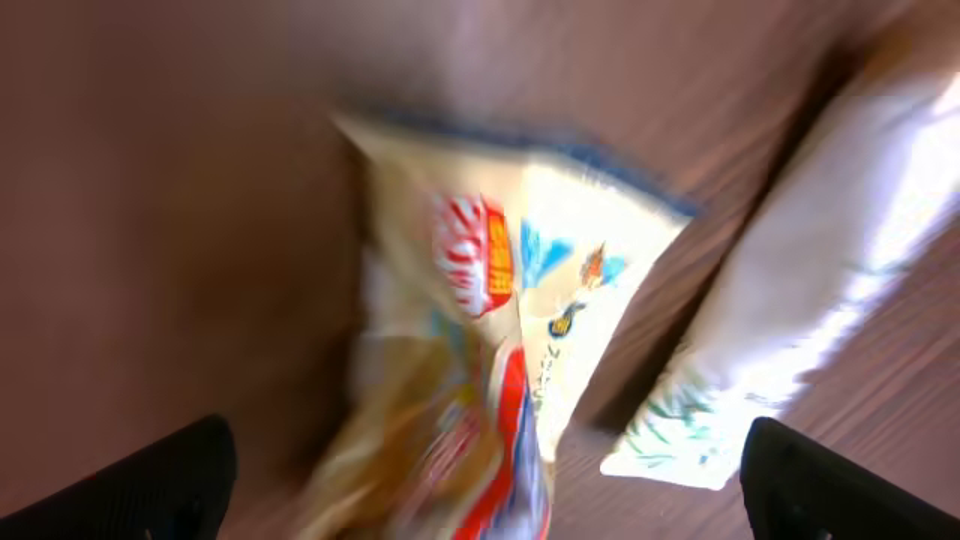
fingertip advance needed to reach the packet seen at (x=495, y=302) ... 5.8 centimeters
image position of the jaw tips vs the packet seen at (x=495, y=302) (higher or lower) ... lower
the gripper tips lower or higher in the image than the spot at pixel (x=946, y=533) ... higher
